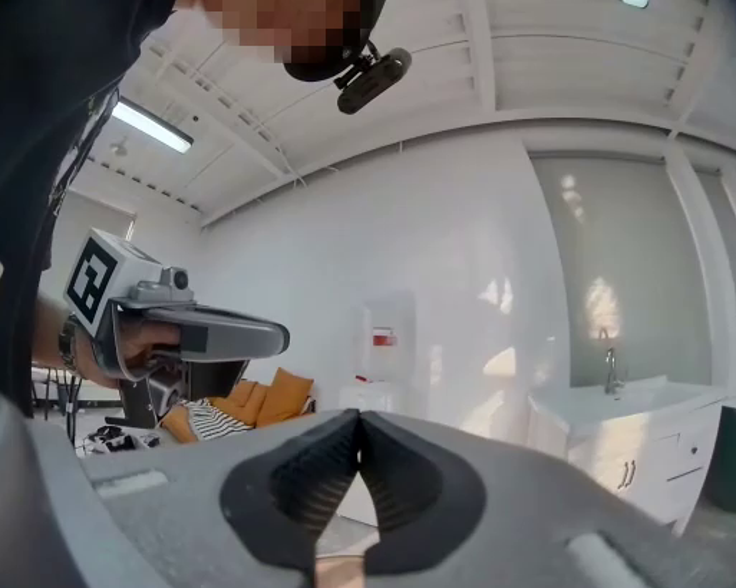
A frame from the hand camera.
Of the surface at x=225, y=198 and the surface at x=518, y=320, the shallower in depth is the surface at x=518, y=320.
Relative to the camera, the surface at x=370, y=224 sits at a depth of 1.8 metres.
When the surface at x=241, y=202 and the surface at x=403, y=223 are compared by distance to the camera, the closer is the surface at x=403, y=223.
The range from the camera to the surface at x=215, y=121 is 1.3 metres.
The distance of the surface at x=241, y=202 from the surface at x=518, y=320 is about 3.3 metres.
